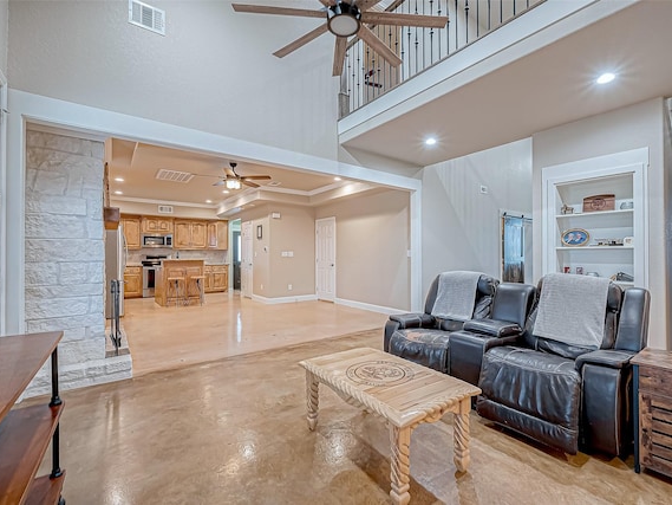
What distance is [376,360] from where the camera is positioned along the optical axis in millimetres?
2281

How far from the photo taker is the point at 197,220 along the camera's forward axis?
9.88 meters

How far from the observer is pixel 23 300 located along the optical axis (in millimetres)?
2631

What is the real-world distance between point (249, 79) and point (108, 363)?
134 inches

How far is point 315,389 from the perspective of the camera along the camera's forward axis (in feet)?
7.43

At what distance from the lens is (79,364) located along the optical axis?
3.02m

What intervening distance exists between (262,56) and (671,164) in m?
4.74

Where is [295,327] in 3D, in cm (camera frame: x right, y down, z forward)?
(-66, 121, 534)

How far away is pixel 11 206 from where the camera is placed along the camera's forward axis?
8.31ft

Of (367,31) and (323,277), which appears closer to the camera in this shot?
(367,31)

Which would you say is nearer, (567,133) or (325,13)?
(325,13)

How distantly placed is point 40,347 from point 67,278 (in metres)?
2.07

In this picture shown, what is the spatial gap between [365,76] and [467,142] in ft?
6.98

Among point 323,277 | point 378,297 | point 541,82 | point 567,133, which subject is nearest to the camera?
point 541,82

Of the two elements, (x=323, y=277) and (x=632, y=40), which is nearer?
(x=632, y=40)

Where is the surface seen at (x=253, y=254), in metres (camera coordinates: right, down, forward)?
(-2.21, 0.06, 8.73)

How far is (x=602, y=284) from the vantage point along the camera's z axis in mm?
2430

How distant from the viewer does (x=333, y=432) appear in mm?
2234

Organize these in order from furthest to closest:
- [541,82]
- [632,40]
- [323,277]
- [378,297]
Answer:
[323,277] → [378,297] → [541,82] → [632,40]

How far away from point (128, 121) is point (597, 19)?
3.89m

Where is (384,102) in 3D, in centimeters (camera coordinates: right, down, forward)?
(59, -184, 403)

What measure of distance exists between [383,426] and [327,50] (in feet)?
15.3

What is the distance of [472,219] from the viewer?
7098mm
